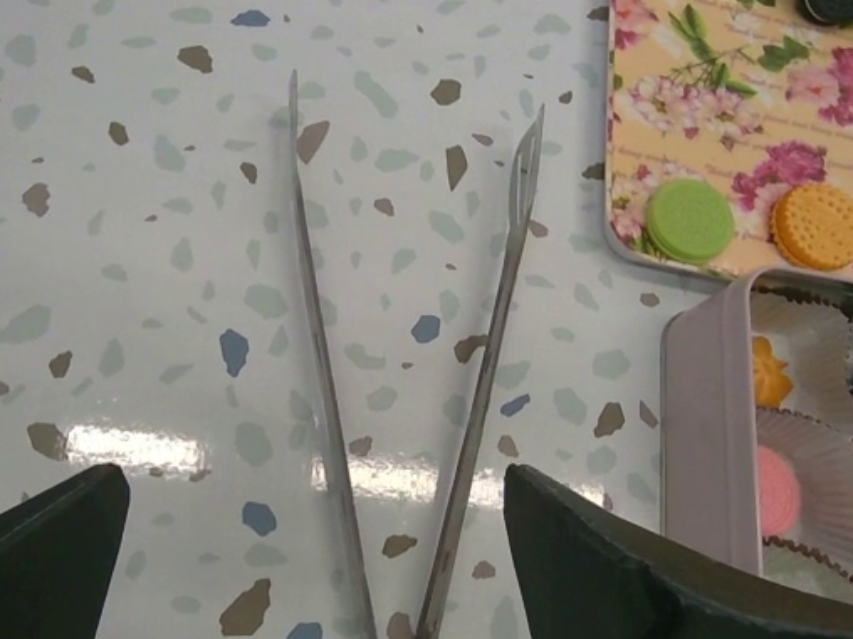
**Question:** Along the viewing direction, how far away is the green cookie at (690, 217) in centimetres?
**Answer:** 32.8cm

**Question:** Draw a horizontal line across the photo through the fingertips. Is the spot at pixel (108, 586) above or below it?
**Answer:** below

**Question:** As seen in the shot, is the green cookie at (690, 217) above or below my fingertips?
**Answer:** above

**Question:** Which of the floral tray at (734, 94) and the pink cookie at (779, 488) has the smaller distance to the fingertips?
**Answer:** the pink cookie

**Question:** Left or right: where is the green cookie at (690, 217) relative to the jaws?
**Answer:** right

